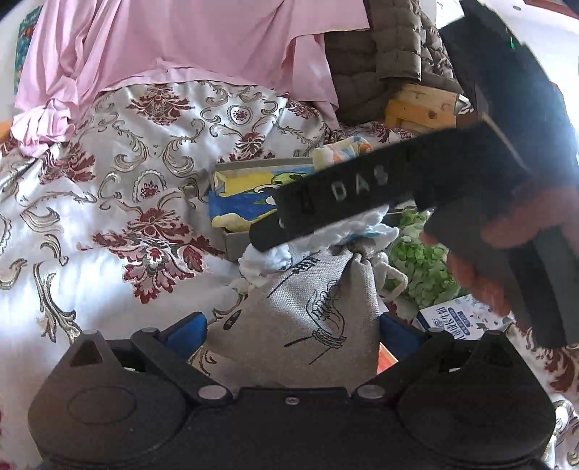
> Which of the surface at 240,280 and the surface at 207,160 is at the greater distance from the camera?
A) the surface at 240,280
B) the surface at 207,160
B)
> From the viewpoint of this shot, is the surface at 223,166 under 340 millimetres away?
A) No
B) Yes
A)
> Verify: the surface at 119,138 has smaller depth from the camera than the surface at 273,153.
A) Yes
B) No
A)
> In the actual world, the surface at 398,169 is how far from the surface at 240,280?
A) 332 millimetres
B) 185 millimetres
B)
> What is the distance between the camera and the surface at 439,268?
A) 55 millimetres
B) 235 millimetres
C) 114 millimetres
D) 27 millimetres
B)
